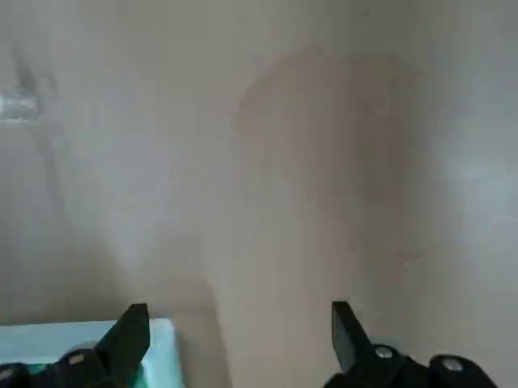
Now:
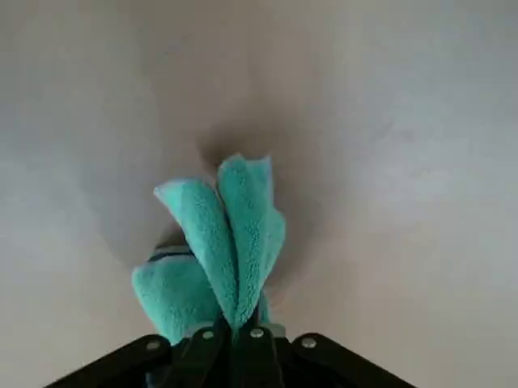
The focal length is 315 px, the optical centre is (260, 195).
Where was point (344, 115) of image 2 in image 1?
[471, 130]
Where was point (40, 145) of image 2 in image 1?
[300, 141]
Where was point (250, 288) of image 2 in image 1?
moved
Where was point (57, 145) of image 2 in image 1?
[308, 141]
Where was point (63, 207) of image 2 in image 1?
[301, 177]
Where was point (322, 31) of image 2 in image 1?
[460, 85]
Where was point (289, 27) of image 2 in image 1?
[442, 83]
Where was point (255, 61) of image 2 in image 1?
[422, 100]
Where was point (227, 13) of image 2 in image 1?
[410, 77]
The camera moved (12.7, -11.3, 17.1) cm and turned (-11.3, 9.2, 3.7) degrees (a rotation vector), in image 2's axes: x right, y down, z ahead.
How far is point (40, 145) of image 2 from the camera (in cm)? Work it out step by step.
In image 1: (300, 141)
Lens distortion: small
Corrected for the turn = (300, 141) rotated by (11.3, -9.2, -3.7) degrees = (244, 73)
Shift in x = 244 − 40 = 204 px
Pixels from centre = 244 − 260 = -16 px
Depth = (focal length × move right − pixels from centre × move ahead) ÷ shift = (315 × 12.7 − (-16) × 17.1) ÷ 204 = (4000.5 − (-273.6)) ÷ 204 = 4274.1 ÷ 204 = 21.0 cm
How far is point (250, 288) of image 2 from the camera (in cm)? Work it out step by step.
In image 1: it moved, so can't triangulate
Estimated depth ≈ 13.8 cm
